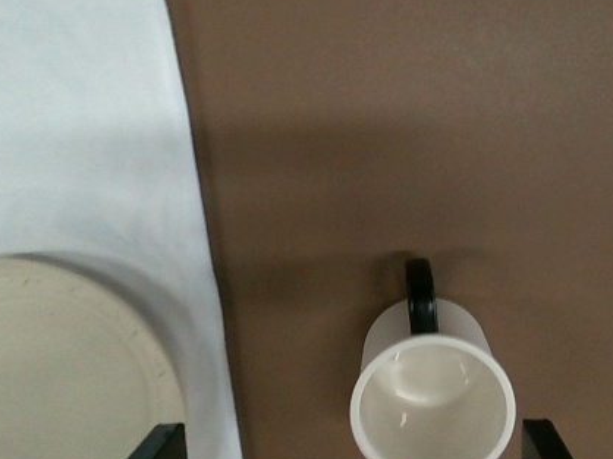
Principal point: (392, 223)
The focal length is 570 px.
Write the position of the cup relative to the camera as x, y, z, in cm, using the axes x right, y down, z forward. 2.9, 12.8, 40.0
